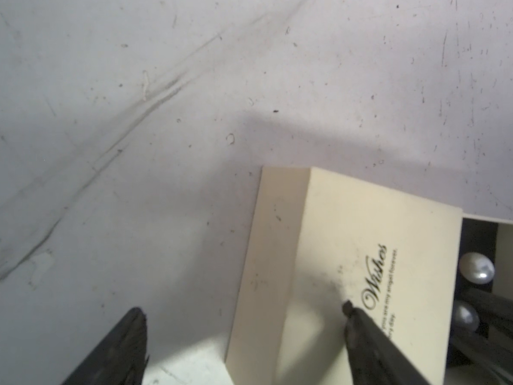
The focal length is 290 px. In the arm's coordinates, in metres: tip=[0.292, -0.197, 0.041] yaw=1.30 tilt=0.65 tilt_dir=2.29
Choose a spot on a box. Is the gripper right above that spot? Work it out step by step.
Box: at (346, 238)
Spot straight below the gripper: (226, 296)
Offset right in the image ~ 0.033 m
Offset up in the image ~ 0.025 m
Image right, in the arm's axes = (cos(yaw), sin(yaw)) = (cos(1.30), sin(1.30)) = (0.267, 0.964)
Image up, in the arm's axes = (-sin(yaw), cos(yaw)) = (-0.964, 0.267)
Move = offset right * image right + offset up * image up = 0.033 * (0.267, 0.964) + 0.025 * (-0.964, 0.267) = (-0.015, 0.038) m
Goal = tip + move = (0.292, -0.197) + (-0.015, 0.038) = (0.277, -0.159) m
Distance to move = sqrt((-0.015)**2 + 0.038**2) = 0.041 m
Lined up (within 0.02 m)? 0.041 >= 0.02, so no
